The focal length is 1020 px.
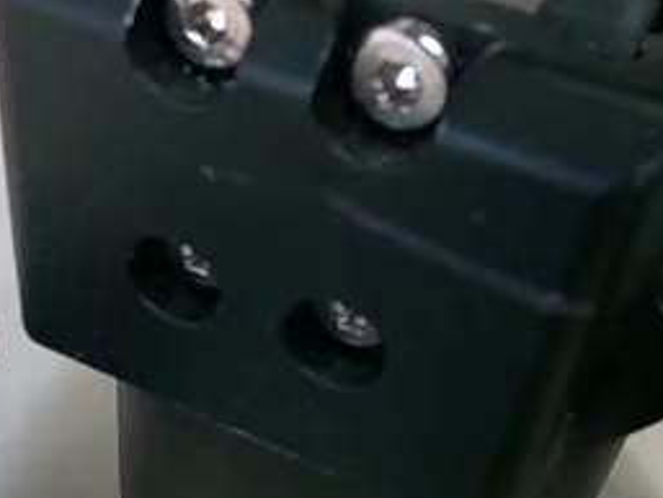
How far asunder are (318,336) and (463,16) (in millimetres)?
23

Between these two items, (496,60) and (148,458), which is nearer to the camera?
(496,60)

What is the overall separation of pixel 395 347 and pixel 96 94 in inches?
0.94

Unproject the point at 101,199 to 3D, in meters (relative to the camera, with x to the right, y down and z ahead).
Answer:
(-0.015, -0.003, 0.065)

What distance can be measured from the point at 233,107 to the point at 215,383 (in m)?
0.020

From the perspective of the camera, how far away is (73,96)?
0.062 m

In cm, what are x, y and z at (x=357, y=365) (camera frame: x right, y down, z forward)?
(0.2, 0.7, 6.5)

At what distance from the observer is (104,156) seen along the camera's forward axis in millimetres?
63

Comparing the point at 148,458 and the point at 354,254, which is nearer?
the point at 354,254

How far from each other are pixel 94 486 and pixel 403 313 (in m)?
0.056

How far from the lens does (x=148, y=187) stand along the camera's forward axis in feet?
0.208

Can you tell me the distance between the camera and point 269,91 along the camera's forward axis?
0.186ft

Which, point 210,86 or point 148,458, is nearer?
point 210,86

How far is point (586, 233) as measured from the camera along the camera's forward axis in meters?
0.056

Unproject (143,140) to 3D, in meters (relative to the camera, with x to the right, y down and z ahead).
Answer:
(-0.012, -0.007, 0.062)

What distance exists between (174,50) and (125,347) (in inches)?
0.86

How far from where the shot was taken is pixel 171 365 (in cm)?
7.0

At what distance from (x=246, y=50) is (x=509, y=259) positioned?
0.019 m

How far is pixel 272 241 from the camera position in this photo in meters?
0.062

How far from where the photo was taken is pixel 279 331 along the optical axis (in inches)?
2.52

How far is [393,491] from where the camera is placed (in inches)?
2.65
